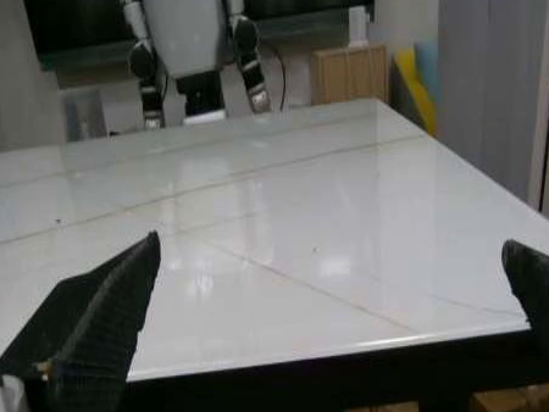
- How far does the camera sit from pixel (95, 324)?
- Its depth is about 84 mm.
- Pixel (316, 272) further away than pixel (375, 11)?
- Nope.
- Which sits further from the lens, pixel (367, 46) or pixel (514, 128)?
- Pixel (367, 46) is more distant.
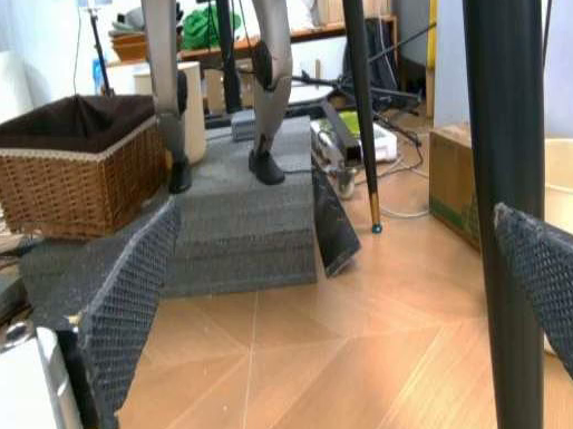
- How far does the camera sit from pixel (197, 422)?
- Its depth is about 636 mm.
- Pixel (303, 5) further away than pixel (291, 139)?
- Yep.
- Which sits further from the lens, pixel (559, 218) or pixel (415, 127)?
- Pixel (415, 127) is more distant.
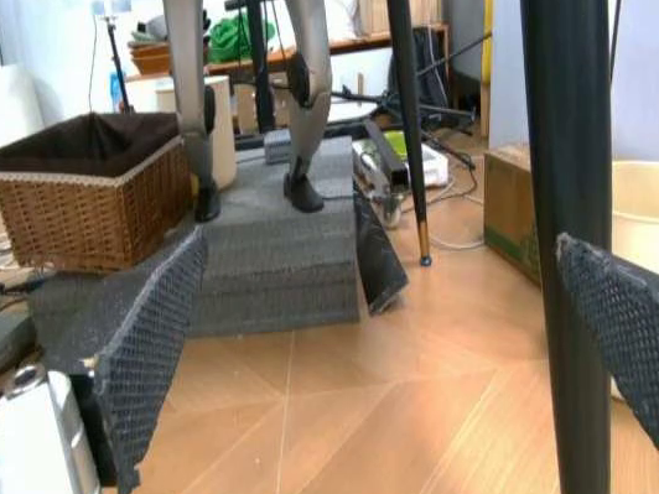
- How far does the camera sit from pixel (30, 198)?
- Its depth is about 914 mm.
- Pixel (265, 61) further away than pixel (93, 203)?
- Yep.
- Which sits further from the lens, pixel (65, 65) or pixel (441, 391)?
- Pixel (65, 65) is more distant.
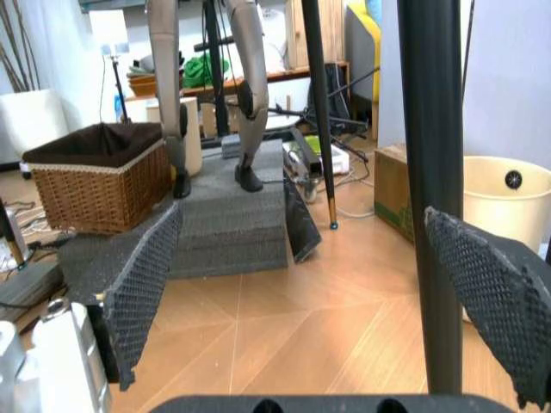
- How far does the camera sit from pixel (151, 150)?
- Its depth is about 1071 mm.
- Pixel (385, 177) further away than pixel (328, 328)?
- Yep.
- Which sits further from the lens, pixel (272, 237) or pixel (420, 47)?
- Pixel (272, 237) is more distant.
